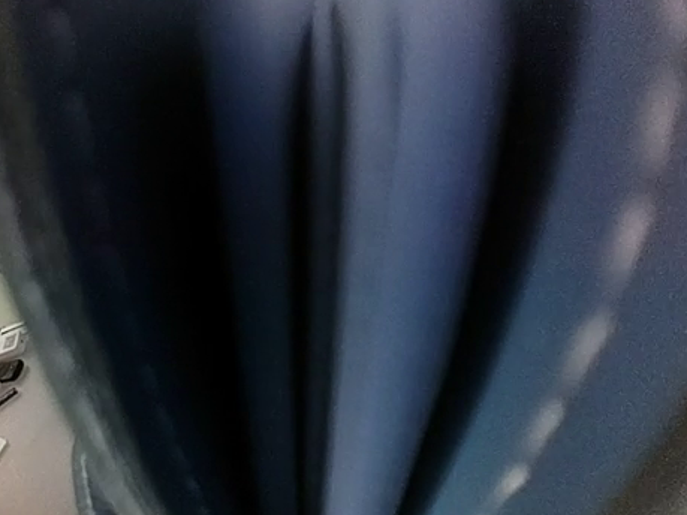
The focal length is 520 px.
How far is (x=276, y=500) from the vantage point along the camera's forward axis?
0.150 feet

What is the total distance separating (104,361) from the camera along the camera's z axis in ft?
0.121

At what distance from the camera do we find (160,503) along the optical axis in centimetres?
3.9

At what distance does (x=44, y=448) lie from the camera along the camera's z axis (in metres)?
0.532

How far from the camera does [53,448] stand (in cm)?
52.9

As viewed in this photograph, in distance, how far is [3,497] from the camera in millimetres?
488
